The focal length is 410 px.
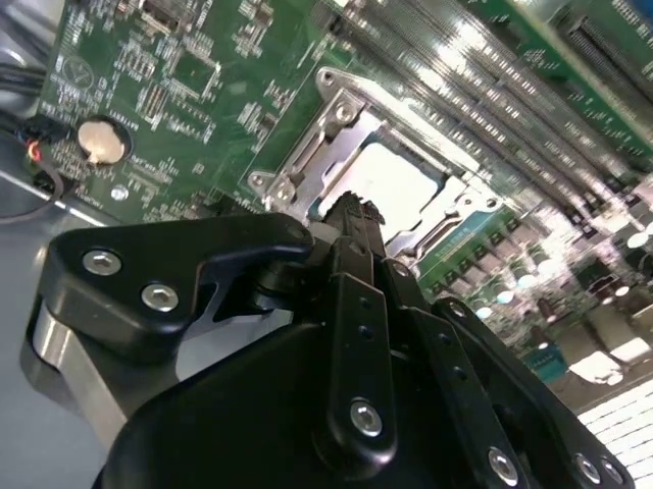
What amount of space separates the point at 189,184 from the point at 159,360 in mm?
136

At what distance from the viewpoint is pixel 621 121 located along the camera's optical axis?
162 millimetres

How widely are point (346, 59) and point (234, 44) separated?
0.044 metres

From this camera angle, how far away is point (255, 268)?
0.104 m

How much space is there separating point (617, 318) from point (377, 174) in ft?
0.495

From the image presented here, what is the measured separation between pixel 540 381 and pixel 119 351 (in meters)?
0.095

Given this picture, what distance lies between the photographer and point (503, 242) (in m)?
0.199

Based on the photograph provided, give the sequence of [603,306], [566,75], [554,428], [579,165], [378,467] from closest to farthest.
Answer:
[378,467], [554,428], [566,75], [579,165], [603,306]

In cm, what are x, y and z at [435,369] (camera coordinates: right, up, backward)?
(2.2, -2.6, -8.2)

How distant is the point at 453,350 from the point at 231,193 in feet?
0.444

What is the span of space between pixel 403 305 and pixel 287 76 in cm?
10.6

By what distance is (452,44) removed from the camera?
5.86 inches

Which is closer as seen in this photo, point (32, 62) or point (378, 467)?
point (378, 467)

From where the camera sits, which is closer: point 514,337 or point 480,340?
point 480,340

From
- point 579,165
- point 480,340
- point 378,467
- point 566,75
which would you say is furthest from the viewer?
point 579,165

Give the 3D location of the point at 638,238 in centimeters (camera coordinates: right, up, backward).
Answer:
(14.6, 0.2, -18.6)

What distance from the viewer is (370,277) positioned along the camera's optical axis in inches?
4.34

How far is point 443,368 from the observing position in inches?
3.21

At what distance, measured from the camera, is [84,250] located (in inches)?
2.80

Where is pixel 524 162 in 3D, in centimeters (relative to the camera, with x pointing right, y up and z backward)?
(8.7, 3.5, -17.6)

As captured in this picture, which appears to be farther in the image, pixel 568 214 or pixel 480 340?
pixel 568 214

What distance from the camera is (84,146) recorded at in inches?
6.97

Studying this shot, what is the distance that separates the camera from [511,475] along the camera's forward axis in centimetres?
6.3
